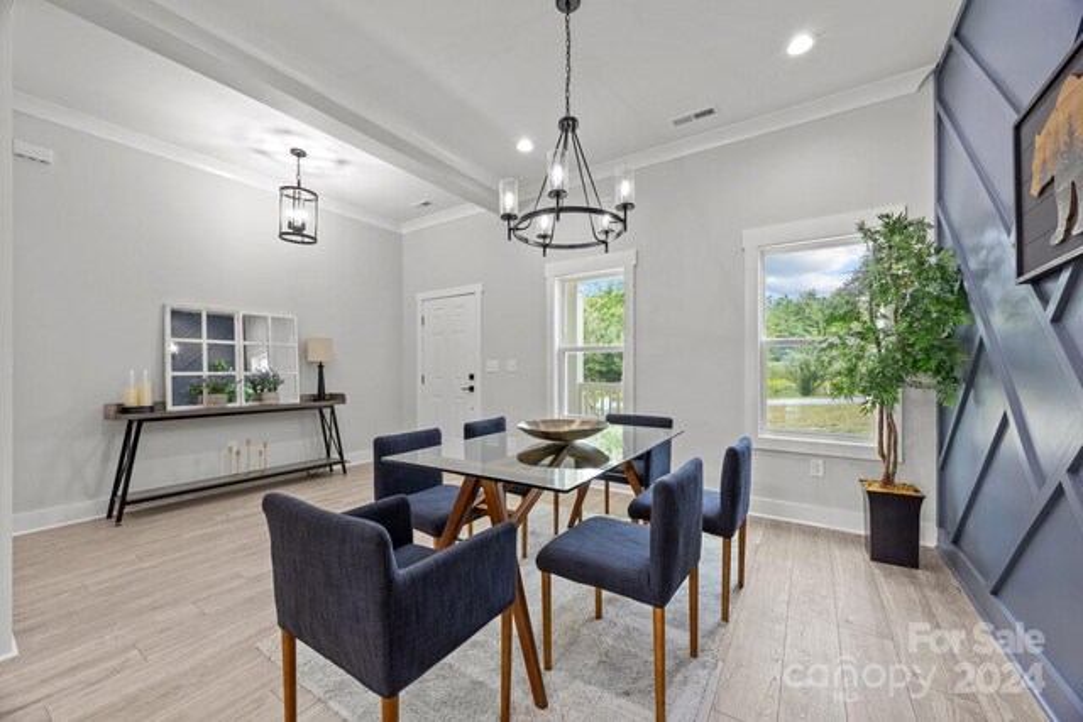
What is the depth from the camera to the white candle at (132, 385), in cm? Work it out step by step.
Opposite edges: (131, 369), (131, 406)
Real size across the line of sight ≈ 29.5 cm
Size in pixels = 406 − 369 = 37 px
Focal length ≈ 450 px
Distance from the camera = focal length × real size / size in pixels = 450 × 29.5 / 37 = 358.8 cm
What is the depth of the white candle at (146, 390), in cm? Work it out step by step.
Opposite edges: (145, 369), (145, 406)
Real size across the line of sight ≈ 30.1 cm
Size in pixels = 406 − 369 = 37 px
Distance from the camera = focal length × real size / size in pixels = 450 × 30.1 / 37 = 366.1 cm
